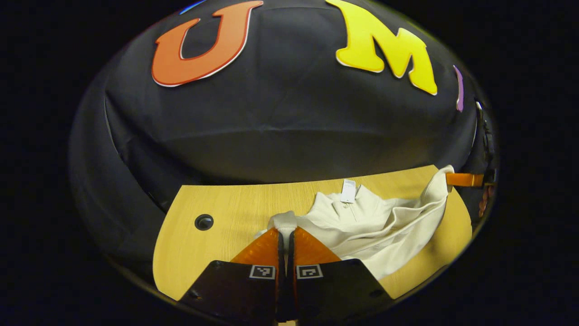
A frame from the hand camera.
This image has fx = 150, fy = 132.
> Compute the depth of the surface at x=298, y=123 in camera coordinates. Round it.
About 12 inches from the camera.
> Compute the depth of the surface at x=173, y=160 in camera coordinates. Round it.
About 14 inches from the camera.
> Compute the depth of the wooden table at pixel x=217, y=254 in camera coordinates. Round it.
About 9 inches from the camera.
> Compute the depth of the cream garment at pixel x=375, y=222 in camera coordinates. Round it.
About 11 inches from the camera.
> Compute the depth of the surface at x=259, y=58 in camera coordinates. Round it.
About 8 inches from the camera.
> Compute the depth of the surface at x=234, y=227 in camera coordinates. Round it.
About 12 inches from the camera.
